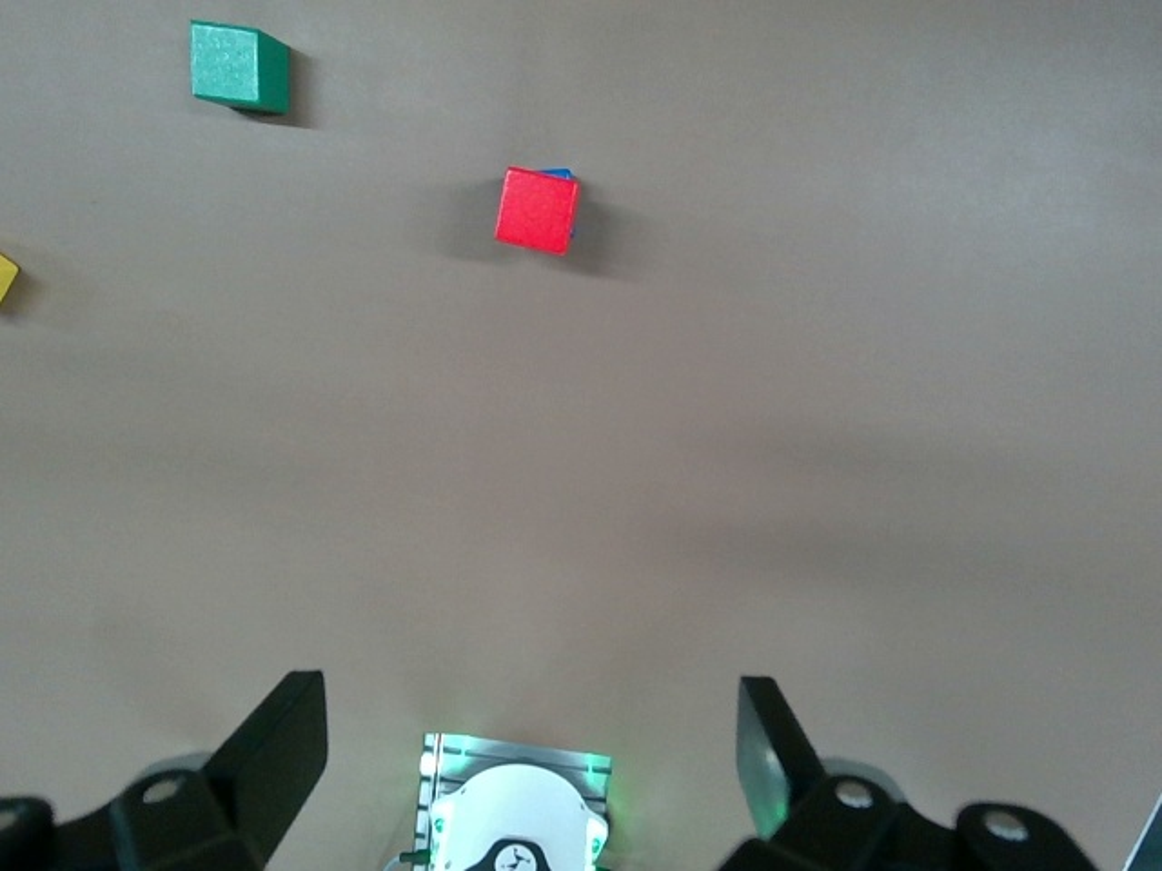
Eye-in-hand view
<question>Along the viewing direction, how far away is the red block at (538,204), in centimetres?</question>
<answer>around 48.3 centimetres</answer>
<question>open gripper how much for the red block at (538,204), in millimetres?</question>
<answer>around 51 millimetres</answer>
